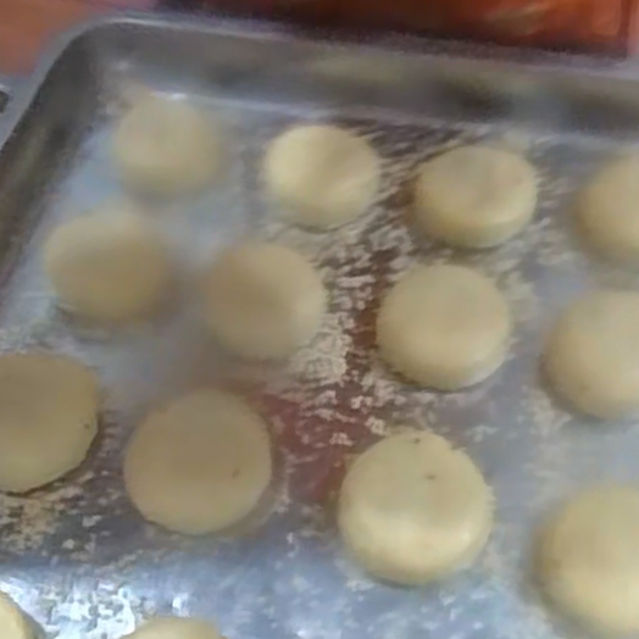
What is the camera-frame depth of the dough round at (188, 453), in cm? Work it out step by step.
Edge pixels: (123, 461), (272, 461)
Real size across the line of sight: about 6.3 cm
Size in pixels = 272 - 123 = 149 px
Focal length: about 870 px
Depth = focal length * real size / size in pixels = 870 * 6.3 / 149 = 36.8 cm
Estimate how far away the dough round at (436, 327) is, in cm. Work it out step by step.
Edge pixels: (376, 327), (512, 327)
Real size across the line of sight: about 6.4 cm
Size in pixels = 512 - 376 = 136 px
Depth = focal length * real size / size in pixels = 870 * 6.4 / 136 = 40.9 cm
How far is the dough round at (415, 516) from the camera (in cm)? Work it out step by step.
Edge pixels: (337, 507), (493, 507)
Real size across the line of sight: about 6.3 cm
Size in pixels = 493 - 337 = 156 px
Depth = focal length * real size / size in pixels = 870 * 6.3 / 156 = 35.1 cm
